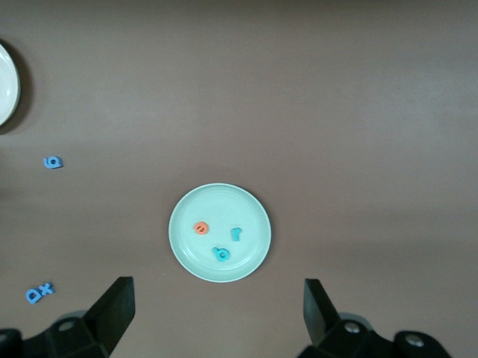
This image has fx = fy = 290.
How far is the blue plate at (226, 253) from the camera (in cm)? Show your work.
True span ~ 19.8 cm
Edges: (169, 233), (270, 233)
Span in pixels = 270 - 169 = 101 px
Depth = focal length * true span / span in pixels = 290 * 19.8 / 101 = 56.9 cm
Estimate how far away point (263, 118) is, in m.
0.551
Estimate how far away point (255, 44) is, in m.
0.537
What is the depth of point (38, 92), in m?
0.581
